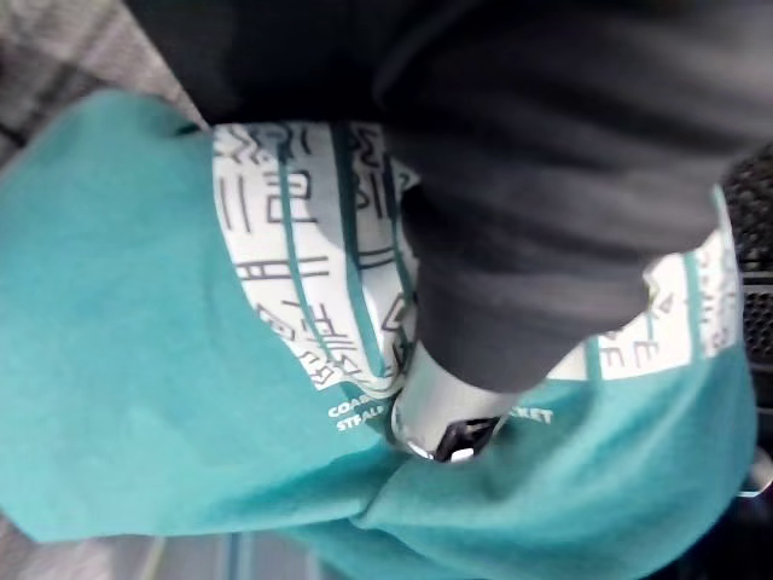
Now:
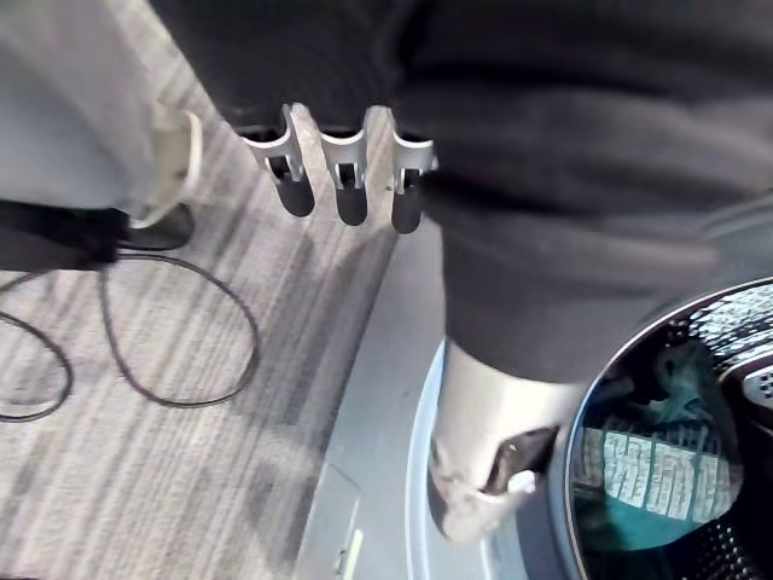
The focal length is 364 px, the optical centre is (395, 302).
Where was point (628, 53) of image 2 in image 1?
on the gripper
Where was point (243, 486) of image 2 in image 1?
hidden
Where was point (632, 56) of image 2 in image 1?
on the gripper
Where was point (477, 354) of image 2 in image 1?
on the gripper
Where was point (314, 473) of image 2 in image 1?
hidden
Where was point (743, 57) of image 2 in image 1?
on the gripper
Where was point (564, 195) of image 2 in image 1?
on the gripper
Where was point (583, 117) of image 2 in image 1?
on the gripper
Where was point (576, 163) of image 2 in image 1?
on the gripper
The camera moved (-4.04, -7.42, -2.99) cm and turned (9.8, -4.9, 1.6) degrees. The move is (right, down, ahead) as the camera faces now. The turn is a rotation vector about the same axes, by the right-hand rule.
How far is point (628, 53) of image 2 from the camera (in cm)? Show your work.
In image 1: it moves with the camera, so can't triangulate
Depth by eye: about 3.9 cm
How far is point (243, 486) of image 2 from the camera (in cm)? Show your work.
In image 1: hidden, so can't triangulate
Depth by eye: about 42.8 cm
